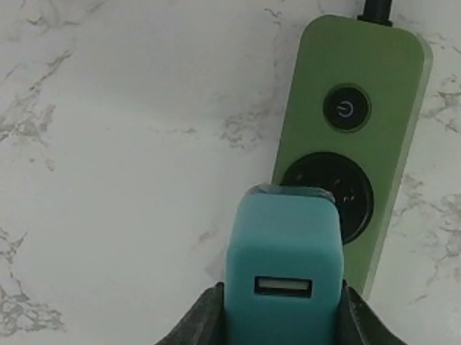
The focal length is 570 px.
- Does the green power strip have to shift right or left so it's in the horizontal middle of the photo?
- left
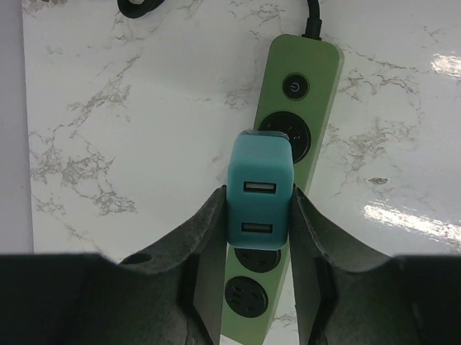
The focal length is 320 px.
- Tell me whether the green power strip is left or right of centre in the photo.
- right
